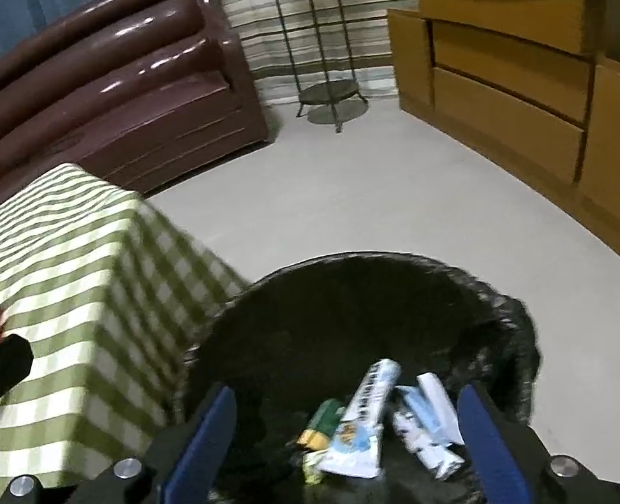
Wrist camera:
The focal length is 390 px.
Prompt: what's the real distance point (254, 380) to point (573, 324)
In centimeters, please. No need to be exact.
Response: ~75 centimeters

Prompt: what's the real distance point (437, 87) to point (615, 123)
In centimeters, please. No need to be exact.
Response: ~76 centimeters

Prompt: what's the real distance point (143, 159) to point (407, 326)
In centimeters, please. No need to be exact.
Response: ~152 centimeters

